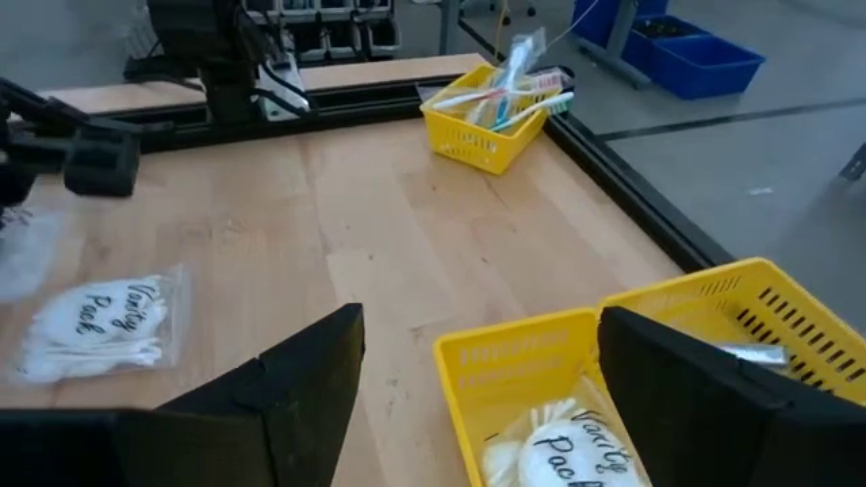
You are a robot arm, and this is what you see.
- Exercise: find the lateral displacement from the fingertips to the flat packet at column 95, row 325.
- left: 24.4 centimeters
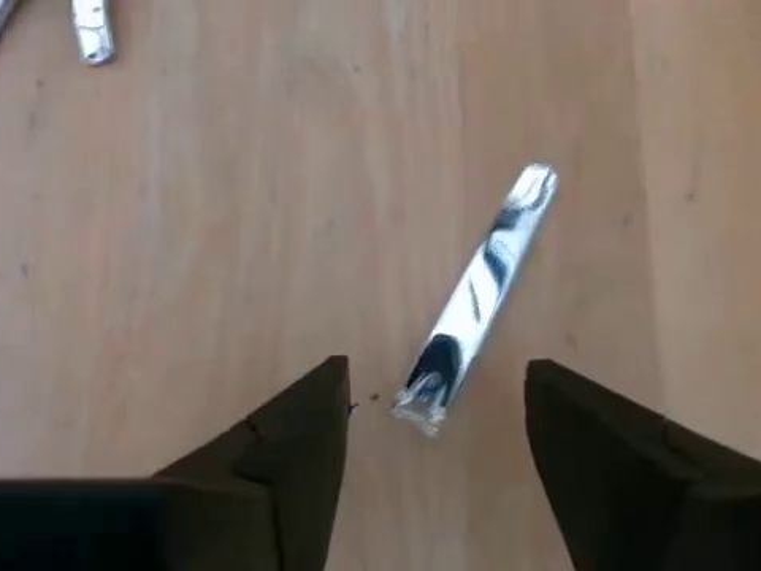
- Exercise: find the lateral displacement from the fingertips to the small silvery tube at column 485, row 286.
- right: 1.5 centimeters
